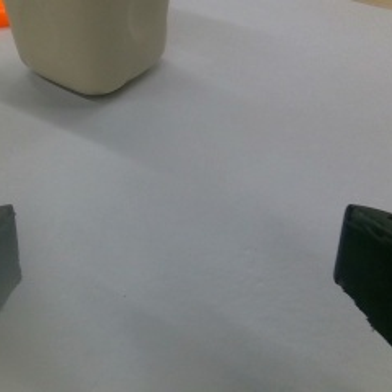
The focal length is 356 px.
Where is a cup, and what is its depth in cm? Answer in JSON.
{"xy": [85, 41], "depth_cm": 19.1}
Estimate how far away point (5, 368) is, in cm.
12.1
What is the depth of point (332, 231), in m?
0.160
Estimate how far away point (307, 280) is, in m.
0.144
